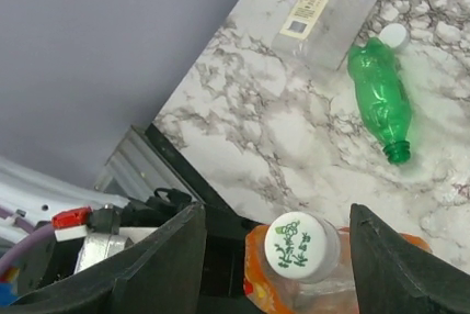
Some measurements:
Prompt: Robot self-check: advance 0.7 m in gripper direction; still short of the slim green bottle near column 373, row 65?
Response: Nope

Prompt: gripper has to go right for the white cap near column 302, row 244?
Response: Yep

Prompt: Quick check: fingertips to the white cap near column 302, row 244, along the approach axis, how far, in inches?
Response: Around 0.4 in to go.

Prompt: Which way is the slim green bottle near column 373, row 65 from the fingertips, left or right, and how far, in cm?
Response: It comes to 10.6 cm to the right.

